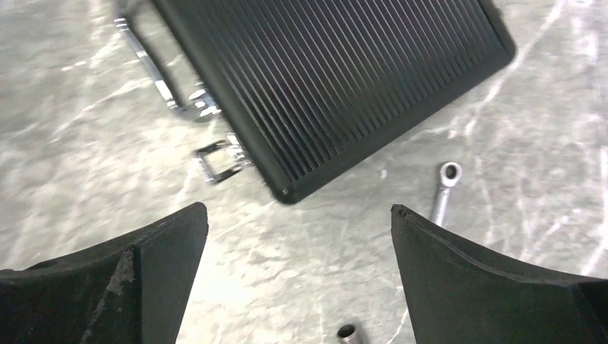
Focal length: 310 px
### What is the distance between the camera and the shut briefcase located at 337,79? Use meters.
Approximately 0.211 meters

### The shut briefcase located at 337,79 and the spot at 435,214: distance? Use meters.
Approximately 0.159 meters

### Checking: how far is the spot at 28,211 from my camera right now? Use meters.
Approximately 0.255 meters

